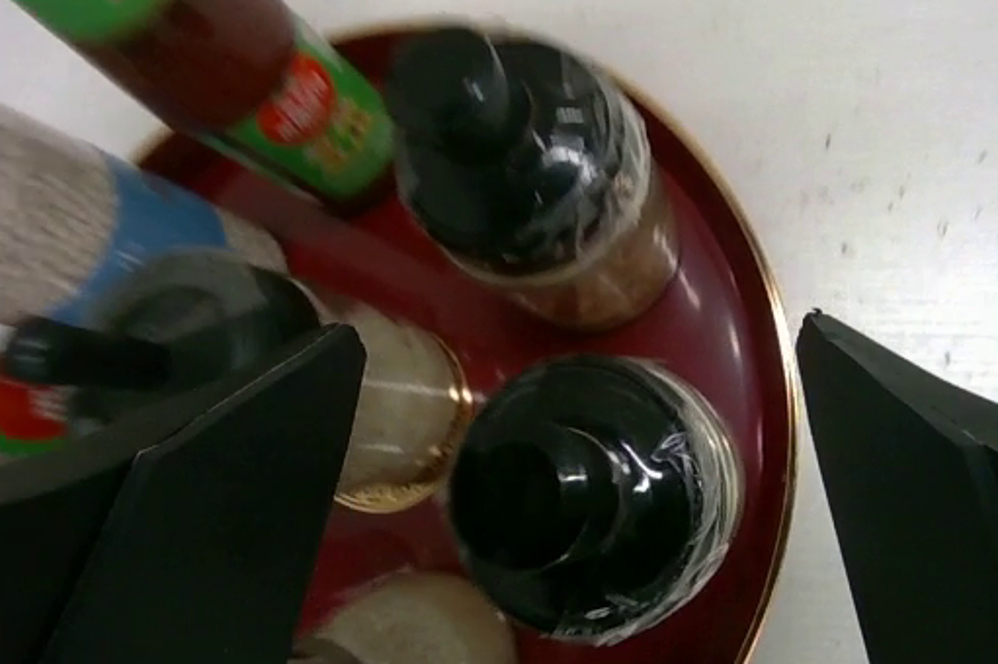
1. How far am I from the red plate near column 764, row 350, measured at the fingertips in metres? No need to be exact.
0.12 meters
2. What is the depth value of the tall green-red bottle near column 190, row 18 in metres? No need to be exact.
0.20 meters
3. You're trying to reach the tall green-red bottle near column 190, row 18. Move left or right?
left
